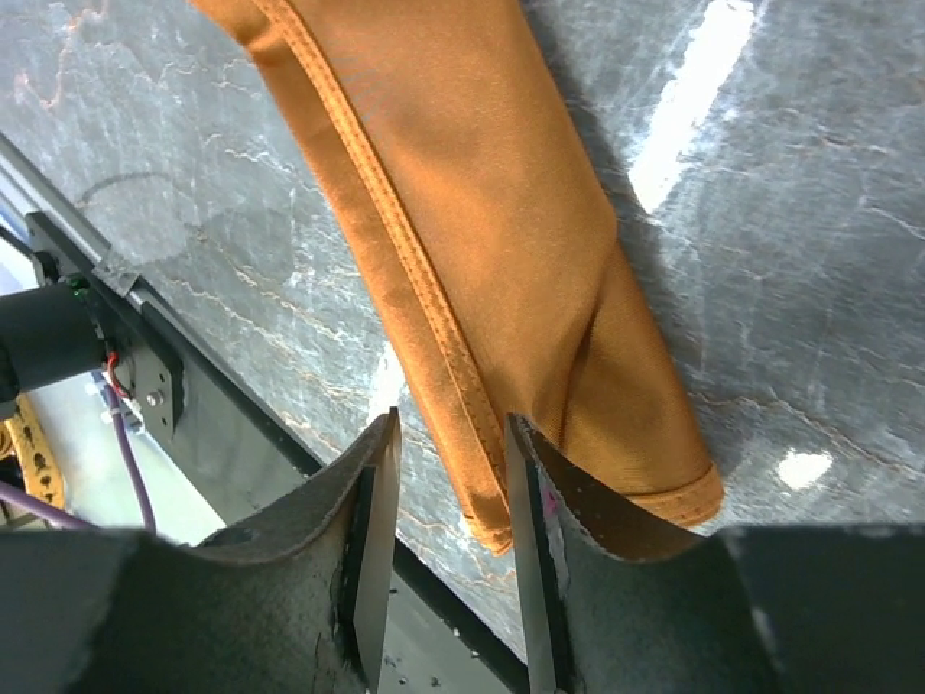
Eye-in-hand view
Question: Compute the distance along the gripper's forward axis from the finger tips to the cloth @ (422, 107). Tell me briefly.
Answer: About 6.6 cm, forward only.

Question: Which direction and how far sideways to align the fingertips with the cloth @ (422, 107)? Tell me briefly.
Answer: 0.8 cm to the left.

